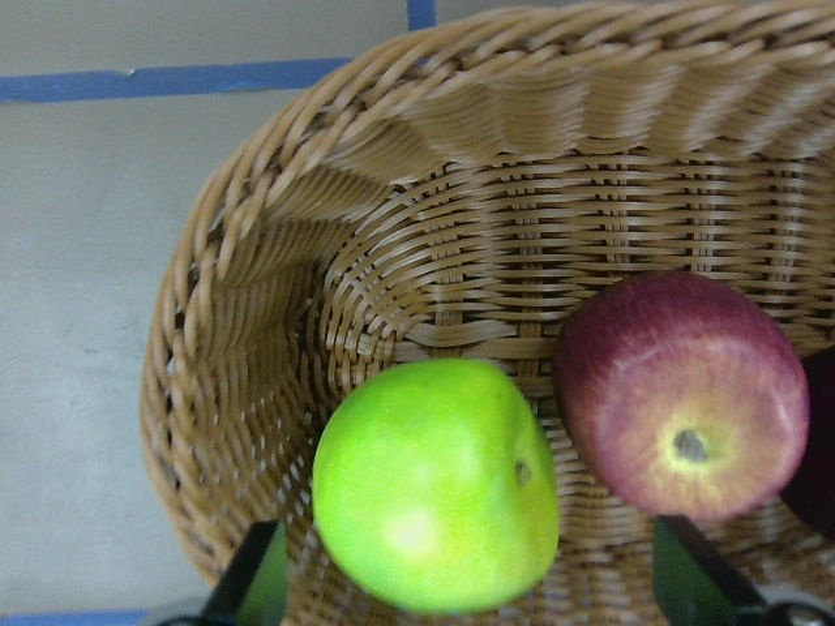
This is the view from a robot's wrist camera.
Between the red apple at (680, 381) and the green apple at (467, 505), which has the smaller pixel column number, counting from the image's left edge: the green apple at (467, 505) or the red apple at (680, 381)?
the green apple
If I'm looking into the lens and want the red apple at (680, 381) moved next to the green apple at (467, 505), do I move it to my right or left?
right
